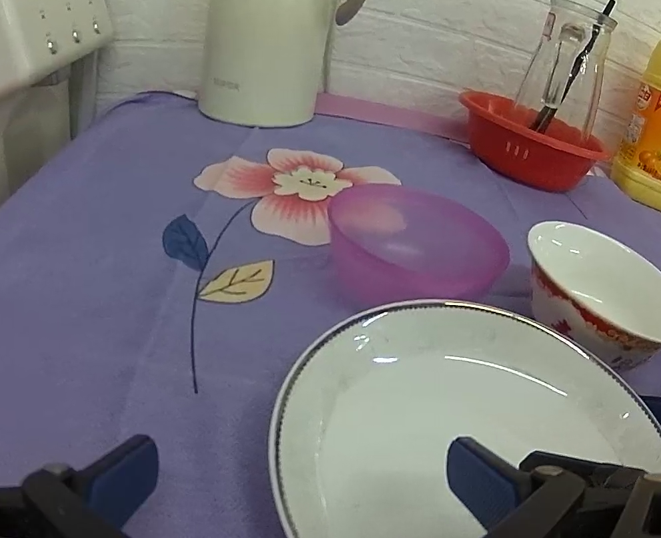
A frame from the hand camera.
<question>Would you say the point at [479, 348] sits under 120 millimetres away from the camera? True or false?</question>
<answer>False.</answer>
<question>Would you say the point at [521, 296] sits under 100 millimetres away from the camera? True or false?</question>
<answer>False.</answer>
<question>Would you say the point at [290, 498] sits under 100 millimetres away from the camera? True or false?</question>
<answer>False.</answer>
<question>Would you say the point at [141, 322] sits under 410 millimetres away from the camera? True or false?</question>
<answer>True.</answer>
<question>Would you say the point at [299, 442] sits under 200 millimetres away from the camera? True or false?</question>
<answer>True.</answer>
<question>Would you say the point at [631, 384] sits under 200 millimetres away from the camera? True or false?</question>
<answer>False.</answer>
